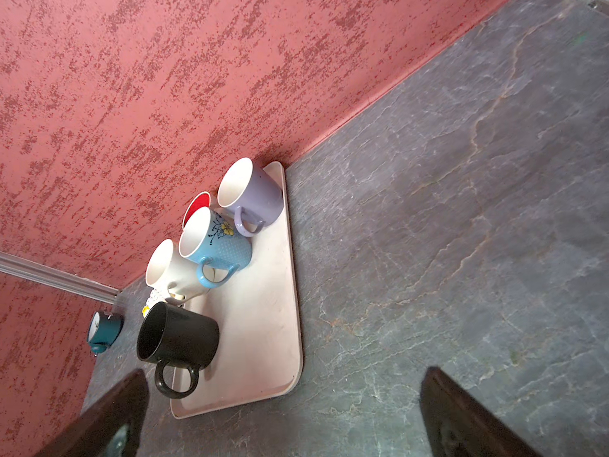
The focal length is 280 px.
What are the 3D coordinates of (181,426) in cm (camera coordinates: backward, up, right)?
(-42.1, -29.0, -19.4)

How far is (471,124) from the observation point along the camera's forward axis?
0.339 metres

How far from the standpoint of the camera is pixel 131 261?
0.758 m

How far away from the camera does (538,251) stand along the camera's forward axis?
25.3 cm

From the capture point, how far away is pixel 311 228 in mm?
428

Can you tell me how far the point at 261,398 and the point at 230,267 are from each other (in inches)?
7.55

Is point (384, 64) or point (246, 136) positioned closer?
point (384, 64)

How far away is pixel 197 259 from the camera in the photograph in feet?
1.358

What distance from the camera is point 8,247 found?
65.8 cm

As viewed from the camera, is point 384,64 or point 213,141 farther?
point 213,141

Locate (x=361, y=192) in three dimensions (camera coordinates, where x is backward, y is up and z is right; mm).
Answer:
(-398, 47, 77)

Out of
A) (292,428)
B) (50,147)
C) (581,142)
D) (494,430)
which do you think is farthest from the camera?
(50,147)

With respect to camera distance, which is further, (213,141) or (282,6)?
(213,141)

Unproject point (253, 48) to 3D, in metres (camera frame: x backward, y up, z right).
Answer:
(-0.396, 0.243, -0.074)

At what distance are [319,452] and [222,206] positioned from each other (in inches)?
12.94

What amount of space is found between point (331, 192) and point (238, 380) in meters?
0.288

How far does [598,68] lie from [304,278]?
35.9 cm

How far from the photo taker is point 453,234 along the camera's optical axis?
300 millimetres

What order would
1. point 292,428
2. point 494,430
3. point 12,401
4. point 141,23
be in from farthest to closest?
point 12,401
point 141,23
point 292,428
point 494,430

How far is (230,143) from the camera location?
50.7 cm

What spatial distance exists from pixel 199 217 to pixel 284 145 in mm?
204

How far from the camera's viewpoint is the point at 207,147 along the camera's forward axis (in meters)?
0.508

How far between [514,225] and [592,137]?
0.304ft
